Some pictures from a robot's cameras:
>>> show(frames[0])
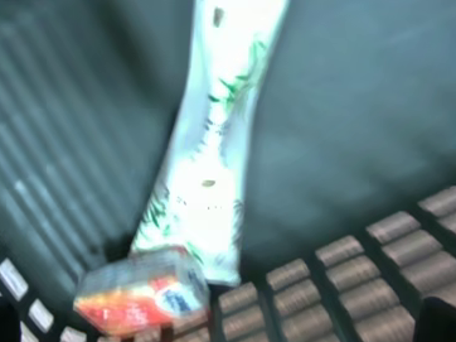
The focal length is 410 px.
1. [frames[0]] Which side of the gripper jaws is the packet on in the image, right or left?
left
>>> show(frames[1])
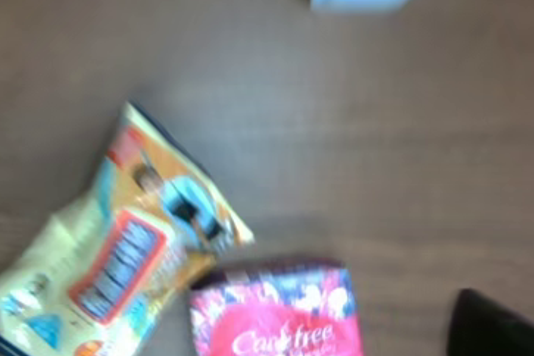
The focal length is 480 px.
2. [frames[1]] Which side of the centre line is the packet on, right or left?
left
